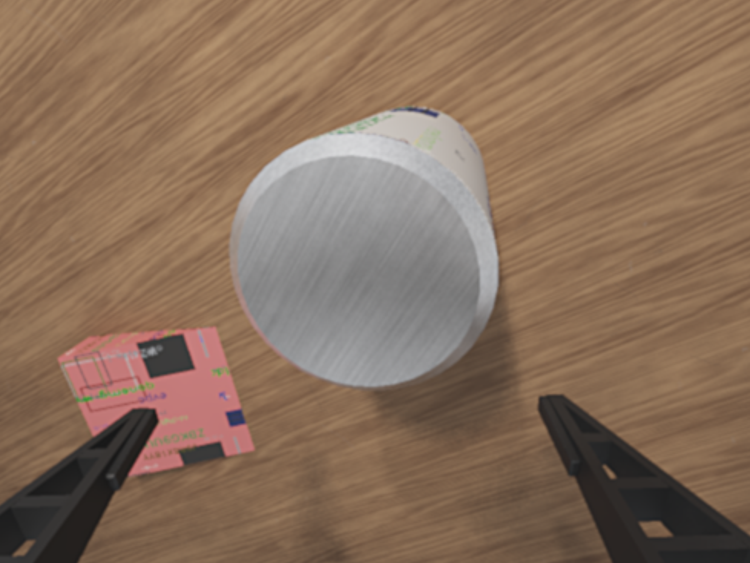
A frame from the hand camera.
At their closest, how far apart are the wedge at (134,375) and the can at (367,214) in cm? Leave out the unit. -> 11
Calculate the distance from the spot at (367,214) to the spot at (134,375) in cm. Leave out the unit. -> 23
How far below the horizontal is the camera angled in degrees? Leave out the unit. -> 65
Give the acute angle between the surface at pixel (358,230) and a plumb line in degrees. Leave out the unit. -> 90
